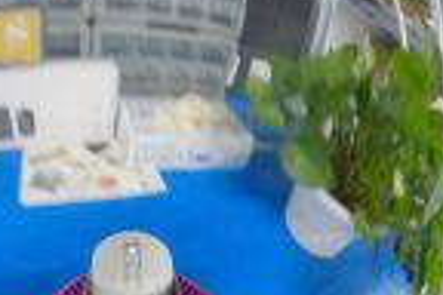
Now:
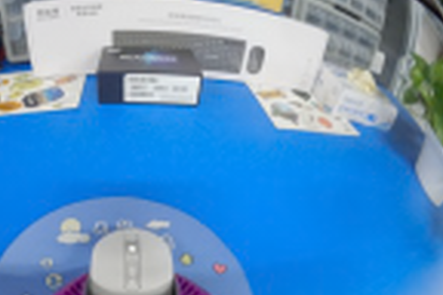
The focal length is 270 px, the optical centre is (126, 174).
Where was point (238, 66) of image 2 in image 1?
[9, 132]
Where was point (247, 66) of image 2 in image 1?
[19, 130]
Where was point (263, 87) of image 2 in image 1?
[42, 148]
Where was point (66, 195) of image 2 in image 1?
out of view
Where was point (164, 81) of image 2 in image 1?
out of view
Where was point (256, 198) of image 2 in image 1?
out of view
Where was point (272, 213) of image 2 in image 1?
out of view
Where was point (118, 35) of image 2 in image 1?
out of view
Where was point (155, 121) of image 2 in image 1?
out of view
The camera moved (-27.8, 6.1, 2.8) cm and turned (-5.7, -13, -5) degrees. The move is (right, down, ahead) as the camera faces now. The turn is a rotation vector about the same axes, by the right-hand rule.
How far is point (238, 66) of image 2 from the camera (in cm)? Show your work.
Match in image 1: (9, 132)
Lens distortion: too large to triangulate
Estimated depth ≈ 40.5 cm
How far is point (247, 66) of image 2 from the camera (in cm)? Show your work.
Match in image 1: (19, 130)
Lens distortion: too large to triangulate
Estimated depth ≈ 40.3 cm
